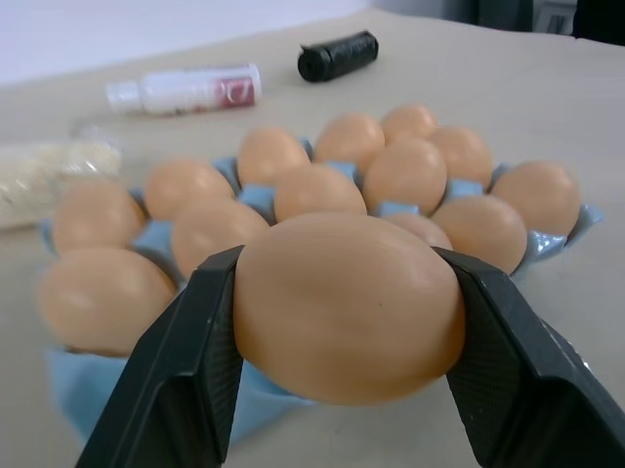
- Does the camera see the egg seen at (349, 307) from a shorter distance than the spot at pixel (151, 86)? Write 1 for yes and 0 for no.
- 1
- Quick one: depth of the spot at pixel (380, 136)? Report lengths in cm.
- Looks like 26.0 cm.
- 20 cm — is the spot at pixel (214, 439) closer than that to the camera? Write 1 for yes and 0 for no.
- 1
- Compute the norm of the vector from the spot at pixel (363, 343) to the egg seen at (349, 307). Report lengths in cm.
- Roughly 0.7 cm in a straight line.
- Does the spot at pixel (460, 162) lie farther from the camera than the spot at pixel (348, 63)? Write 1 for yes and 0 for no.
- 0
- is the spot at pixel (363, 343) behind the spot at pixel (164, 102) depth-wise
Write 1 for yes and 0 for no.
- 0
